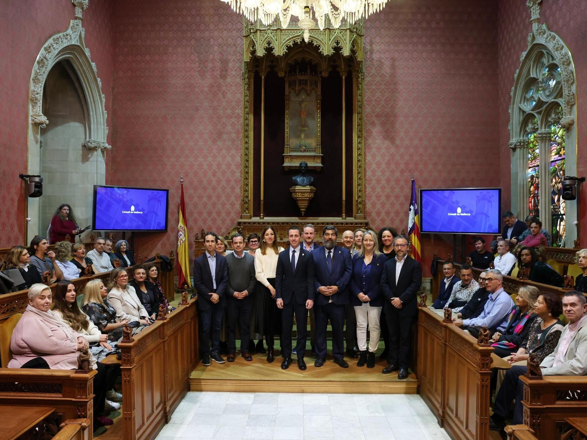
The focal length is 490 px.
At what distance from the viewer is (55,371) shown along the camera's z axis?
9.11 feet

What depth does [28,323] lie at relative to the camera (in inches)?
142

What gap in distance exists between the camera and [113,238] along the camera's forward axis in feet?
29.4

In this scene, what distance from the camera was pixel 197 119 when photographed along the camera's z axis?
9.89 m

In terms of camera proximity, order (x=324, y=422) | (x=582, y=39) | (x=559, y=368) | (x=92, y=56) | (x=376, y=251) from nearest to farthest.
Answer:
(x=559, y=368)
(x=324, y=422)
(x=376, y=251)
(x=582, y=39)
(x=92, y=56)

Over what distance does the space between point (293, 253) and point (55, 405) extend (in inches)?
115

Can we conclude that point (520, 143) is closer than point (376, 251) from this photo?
No

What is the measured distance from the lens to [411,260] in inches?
202

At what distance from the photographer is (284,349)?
5.28 m

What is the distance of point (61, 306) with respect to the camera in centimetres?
399

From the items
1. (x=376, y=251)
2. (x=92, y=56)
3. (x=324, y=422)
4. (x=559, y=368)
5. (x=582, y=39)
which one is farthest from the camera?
(x=92, y=56)

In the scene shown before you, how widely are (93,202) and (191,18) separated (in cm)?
425

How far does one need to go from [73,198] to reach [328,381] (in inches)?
255

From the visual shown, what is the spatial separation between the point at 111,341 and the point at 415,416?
2787 millimetres

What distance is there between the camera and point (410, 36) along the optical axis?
32.3ft

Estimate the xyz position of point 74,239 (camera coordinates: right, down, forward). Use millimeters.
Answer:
(-3732, 331, 8306)

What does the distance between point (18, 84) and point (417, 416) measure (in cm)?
665

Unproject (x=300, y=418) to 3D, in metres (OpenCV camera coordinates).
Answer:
(0.06, 1.71, 4.23)

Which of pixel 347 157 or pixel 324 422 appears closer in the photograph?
pixel 324 422

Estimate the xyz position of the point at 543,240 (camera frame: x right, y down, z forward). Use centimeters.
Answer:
(364, 30, 721)

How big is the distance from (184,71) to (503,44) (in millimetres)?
6254

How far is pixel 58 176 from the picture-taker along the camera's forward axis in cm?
919

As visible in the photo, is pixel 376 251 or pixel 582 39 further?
pixel 582 39
